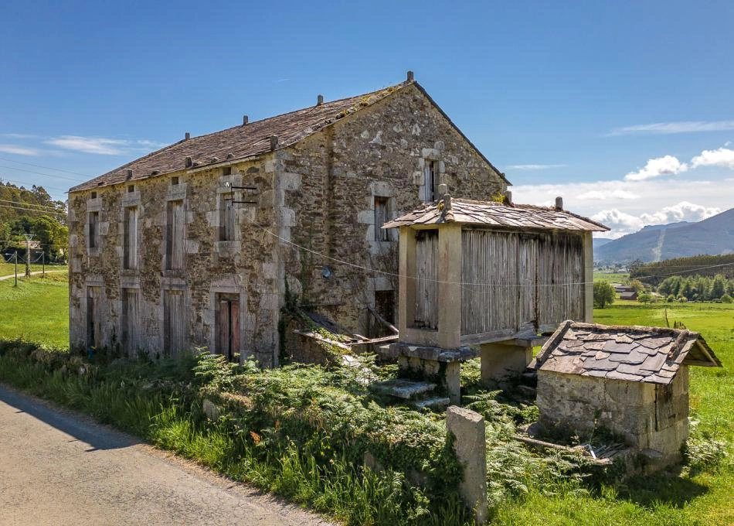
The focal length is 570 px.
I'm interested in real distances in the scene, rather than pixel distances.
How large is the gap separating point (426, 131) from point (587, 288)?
5.96 metres

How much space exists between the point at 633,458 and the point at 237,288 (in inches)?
352

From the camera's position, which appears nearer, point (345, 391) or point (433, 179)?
point (345, 391)

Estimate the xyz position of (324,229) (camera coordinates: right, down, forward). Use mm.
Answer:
(-987, -788, 13312)

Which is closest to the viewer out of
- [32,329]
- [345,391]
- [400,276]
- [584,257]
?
[345,391]

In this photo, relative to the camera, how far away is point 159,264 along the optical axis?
52.3 ft

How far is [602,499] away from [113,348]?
15.5 meters

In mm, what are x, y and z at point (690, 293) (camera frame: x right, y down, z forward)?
(31329, 2957, 55031)

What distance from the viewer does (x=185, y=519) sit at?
6.34 m

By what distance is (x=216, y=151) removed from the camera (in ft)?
50.5

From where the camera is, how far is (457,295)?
982 centimetres

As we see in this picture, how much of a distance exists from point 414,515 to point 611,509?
225cm

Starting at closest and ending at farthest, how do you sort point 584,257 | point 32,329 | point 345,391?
point 345,391 → point 584,257 → point 32,329

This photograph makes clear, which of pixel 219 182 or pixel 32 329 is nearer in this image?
pixel 219 182

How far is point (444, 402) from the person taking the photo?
9.20m

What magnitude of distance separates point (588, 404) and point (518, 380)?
135 inches

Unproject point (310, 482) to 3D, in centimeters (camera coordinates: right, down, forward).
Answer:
(-68, 263, 682)

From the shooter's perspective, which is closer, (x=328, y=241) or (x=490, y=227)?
(x=490, y=227)

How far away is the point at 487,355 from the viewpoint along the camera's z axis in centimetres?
1175

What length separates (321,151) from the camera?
13.2 m

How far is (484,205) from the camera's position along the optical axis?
36.2ft

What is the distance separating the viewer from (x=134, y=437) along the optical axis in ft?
30.7

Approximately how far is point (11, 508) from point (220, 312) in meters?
7.58
